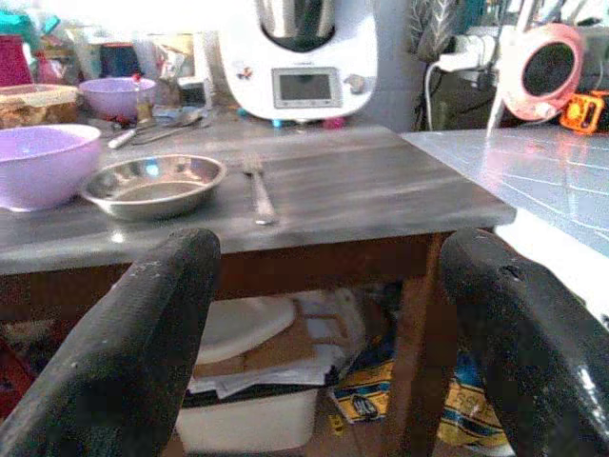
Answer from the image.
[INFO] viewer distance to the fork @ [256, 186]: 42.7cm
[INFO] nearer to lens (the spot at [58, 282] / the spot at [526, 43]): the spot at [58, 282]
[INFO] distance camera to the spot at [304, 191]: 41.9cm
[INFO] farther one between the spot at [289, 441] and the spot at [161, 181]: the spot at [289, 441]
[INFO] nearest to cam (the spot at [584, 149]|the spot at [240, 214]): the spot at [240, 214]
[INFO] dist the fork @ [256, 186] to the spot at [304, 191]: 5.5cm
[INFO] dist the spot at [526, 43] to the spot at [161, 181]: 59.4cm
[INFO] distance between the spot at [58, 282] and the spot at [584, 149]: 69.9cm
